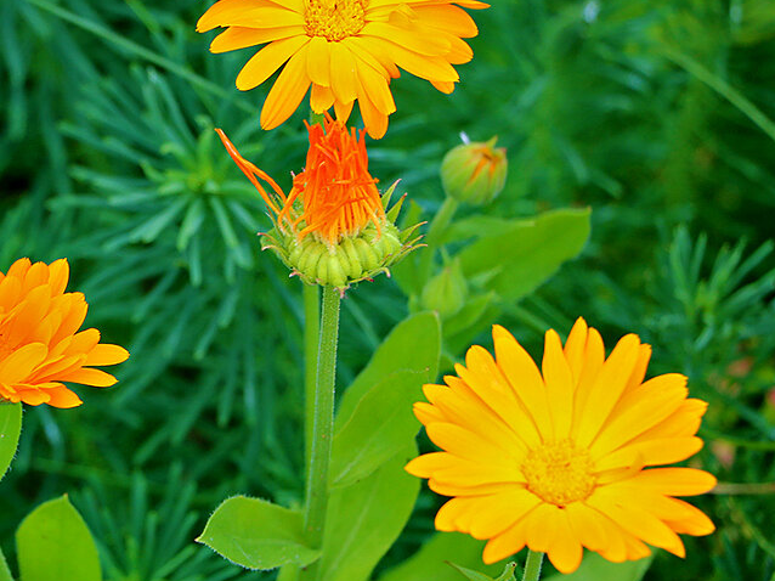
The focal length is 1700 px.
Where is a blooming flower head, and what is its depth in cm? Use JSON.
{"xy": [565, 450], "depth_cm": 26.7}
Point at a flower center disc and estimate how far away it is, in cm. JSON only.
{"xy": [559, 473], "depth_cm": 26.4}
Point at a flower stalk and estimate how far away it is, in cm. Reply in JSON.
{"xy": [310, 528], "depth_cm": 29.9}
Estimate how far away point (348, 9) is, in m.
0.28
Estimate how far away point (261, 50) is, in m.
0.28
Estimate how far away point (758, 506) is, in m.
0.36
